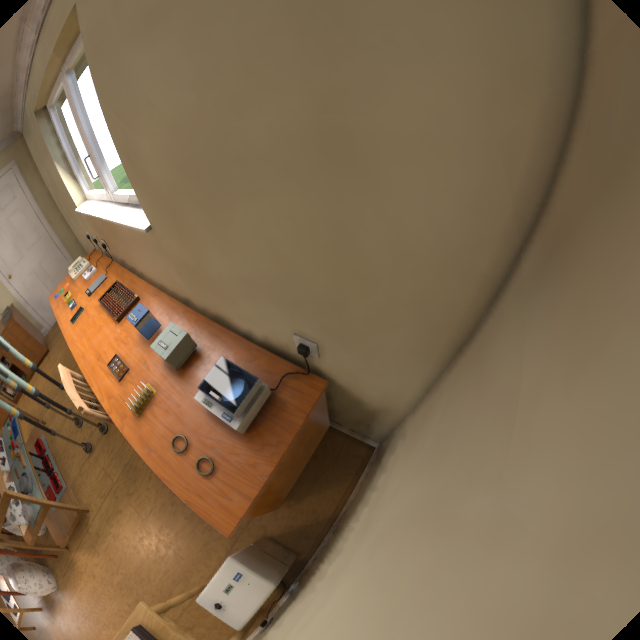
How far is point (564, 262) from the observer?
140 mm

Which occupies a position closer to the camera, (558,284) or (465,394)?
(558,284)

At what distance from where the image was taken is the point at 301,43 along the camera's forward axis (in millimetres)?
182

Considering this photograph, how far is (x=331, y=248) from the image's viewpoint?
0.44 meters

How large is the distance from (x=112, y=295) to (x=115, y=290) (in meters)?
0.04

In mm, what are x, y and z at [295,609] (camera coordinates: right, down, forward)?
(-75, 882, 436)

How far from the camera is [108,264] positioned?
1.47 m

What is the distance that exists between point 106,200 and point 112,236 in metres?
0.25

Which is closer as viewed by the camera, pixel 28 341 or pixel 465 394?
pixel 465 394

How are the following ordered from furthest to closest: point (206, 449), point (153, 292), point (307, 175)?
point (153, 292) → point (206, 449) → point (307, 175)

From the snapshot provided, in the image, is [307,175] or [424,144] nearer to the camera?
[424,144]

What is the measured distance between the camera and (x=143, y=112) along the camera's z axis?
0.35 m

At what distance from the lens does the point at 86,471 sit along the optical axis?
123.0 cm

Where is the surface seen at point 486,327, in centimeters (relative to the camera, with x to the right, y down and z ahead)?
(24.6, 1.1, 33.2)

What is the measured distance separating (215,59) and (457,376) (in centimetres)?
64.8

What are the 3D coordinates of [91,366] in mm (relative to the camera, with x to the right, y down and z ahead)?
(-1165, 237, 956)

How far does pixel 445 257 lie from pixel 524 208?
13.7 cm

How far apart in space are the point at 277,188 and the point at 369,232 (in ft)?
0.56

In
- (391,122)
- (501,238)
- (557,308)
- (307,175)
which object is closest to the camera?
(557,308)

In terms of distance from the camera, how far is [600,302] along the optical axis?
86 mm

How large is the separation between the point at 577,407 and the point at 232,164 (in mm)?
531

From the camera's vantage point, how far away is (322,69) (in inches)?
8.10

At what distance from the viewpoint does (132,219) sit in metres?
0.81
